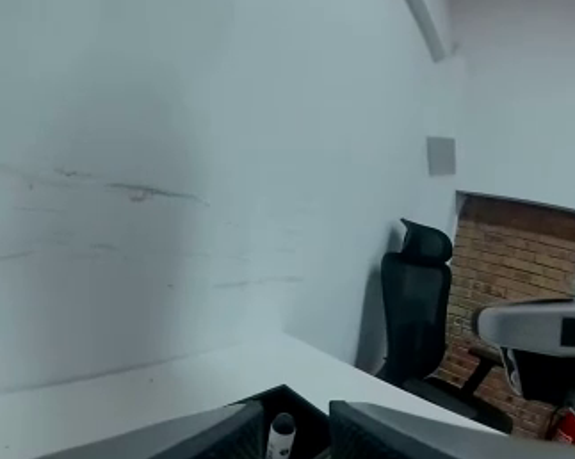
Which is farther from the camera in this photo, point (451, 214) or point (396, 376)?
point (451, 214)

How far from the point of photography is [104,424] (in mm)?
237

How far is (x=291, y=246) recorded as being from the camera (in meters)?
0.622

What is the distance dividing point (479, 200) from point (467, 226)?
0.577ft

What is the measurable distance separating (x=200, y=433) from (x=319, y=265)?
2.192 ft

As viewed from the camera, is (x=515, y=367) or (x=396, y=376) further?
(x=396, y=376)

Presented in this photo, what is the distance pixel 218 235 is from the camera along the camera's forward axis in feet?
1.549

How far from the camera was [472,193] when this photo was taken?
4.238 feet

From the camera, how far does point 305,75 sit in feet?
1.909

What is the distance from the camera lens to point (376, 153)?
2.909 feet

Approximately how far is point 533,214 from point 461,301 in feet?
2.143

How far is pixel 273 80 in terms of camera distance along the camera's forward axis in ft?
1.701

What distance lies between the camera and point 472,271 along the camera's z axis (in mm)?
1366

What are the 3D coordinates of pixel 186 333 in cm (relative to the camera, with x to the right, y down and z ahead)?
(-18.4, 18.2, 43.8)

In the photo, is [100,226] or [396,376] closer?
[100,226]

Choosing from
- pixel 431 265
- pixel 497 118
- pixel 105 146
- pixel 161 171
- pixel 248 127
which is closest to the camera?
pixel 105 146

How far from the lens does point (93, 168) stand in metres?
0.314

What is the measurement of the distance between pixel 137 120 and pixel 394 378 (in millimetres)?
1091

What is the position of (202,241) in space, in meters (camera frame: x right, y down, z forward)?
(-0.146, 0.018, 0.449)

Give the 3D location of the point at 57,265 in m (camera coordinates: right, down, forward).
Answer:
(-0.298, 0.036, 0.287)

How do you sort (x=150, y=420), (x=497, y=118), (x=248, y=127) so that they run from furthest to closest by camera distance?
(x=497, y=118)
(x=248, y=127)
(x=150, y=420)

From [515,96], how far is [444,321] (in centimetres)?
128.1

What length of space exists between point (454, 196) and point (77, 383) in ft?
5.625
